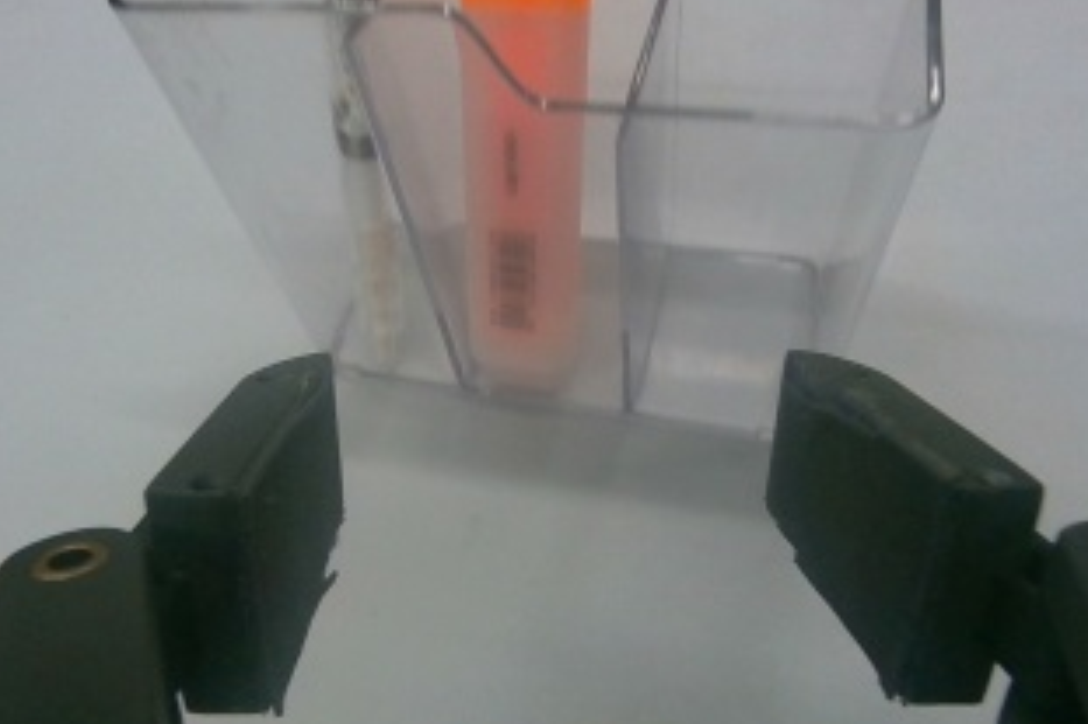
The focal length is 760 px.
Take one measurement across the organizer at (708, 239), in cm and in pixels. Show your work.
Physical size ≈ 12.2 cm
Edges: (236, 213), (897, 213)
Size in pixels = 897 - 236 = 661 px
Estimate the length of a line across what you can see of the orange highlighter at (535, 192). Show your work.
Physical size ≈ 2.0 cm
Edges: (467, 192), (578, 192)
Size in pixels = 578 - 467 = 111 px
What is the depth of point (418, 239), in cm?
14.9
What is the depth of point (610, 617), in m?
0.158
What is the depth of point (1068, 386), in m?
0.172
